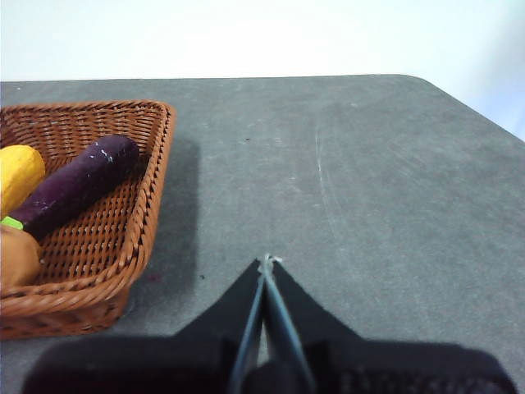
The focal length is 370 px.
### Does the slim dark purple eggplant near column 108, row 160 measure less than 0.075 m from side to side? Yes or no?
yes

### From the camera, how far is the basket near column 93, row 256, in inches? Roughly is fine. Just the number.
11

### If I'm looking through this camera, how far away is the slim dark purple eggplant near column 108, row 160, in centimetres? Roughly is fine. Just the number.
34

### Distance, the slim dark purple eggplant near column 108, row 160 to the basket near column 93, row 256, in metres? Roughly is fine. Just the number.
0.09

